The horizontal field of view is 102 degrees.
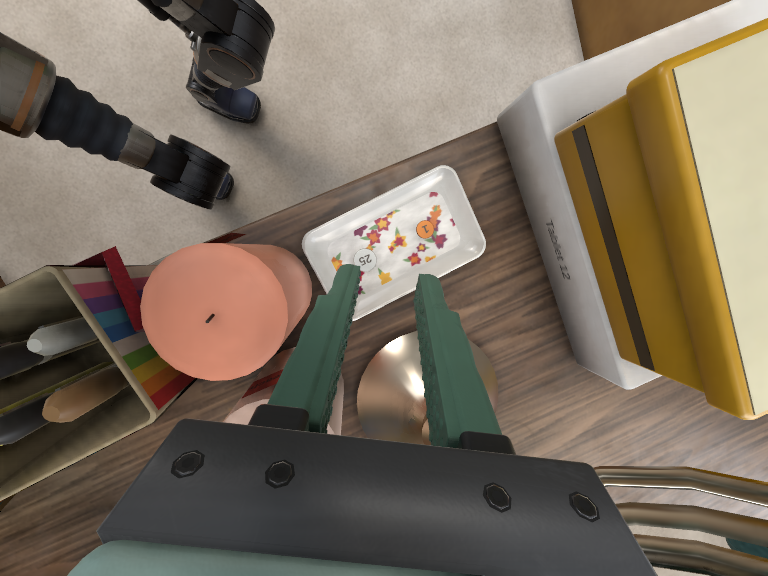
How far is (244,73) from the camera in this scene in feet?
2.071

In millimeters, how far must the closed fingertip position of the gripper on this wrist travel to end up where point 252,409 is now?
133

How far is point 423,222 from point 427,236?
15mm

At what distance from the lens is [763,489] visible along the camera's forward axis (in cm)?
13.1

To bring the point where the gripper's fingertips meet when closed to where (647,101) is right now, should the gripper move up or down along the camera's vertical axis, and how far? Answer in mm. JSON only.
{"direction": "up", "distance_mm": 101}

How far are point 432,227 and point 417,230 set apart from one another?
0.016 m

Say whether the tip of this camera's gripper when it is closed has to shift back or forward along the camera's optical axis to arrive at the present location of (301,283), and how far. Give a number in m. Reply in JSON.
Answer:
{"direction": "forward", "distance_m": 0.099}

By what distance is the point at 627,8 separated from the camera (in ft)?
2.927

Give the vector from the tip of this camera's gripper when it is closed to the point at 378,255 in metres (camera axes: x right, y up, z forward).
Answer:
(-0.008, 0.031, 0.156)

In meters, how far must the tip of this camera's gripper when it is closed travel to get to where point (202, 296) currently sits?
0.117

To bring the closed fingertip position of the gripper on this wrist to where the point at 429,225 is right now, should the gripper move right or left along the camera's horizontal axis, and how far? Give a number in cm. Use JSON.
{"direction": "right", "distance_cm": 4.5}

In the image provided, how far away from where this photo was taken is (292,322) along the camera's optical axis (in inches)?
8.97

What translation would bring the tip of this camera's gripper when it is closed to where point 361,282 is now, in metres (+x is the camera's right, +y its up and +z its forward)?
(-0.026, 0.003, 0.158)

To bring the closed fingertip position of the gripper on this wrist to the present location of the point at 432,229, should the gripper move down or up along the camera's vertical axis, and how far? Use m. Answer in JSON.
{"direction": "up", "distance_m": 0.058}

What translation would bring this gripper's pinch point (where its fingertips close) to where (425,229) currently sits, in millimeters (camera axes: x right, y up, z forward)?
(41, 58, 155)

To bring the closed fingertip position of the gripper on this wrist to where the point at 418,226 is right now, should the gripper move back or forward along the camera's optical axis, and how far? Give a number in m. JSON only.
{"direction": "forward", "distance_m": 0.154}

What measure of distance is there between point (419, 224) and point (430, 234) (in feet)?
0.051

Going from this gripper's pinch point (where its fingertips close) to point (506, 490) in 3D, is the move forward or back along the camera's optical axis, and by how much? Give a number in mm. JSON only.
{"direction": "back", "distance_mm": 114}

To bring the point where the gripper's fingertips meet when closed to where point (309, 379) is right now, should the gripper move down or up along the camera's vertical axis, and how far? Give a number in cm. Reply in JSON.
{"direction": "down", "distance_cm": 2.7}

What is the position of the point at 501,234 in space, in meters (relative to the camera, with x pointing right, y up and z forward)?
(0.127, 0.058, 0.338)
